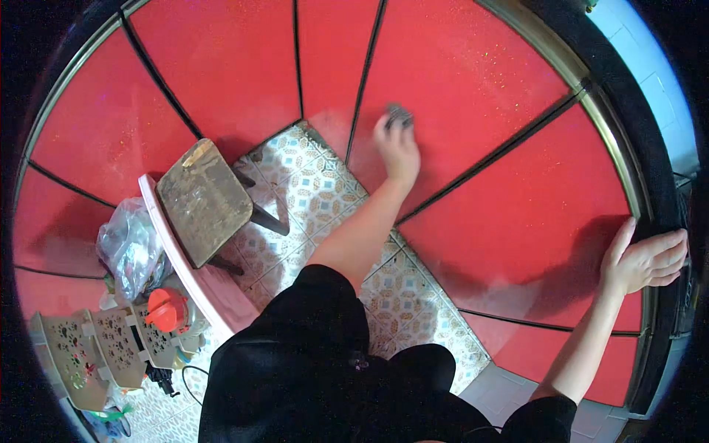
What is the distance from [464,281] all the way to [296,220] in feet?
2.25

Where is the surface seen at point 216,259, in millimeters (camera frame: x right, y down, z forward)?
(-557, 133, 757)

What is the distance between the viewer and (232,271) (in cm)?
76.8

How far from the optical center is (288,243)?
2.704 feet

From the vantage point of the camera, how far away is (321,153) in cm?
90.2

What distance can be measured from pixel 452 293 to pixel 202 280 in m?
0.84

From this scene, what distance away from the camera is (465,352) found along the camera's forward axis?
0.82 meters

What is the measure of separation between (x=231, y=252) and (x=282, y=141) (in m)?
0.51

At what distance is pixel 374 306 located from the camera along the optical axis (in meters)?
0.83

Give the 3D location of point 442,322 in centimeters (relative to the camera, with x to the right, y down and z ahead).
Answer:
(35.1, 40.7, 84.3)

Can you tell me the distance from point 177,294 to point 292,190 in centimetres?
57.2

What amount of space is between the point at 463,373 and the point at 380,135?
3.444ft

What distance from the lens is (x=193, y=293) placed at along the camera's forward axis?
0.36 m

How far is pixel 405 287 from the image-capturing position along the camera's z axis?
33.71 inches

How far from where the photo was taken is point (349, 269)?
1.067 ft

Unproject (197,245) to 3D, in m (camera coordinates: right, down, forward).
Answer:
(-0.370, 0.047, 0.425)

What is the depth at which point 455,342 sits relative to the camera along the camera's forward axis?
82.9 cm
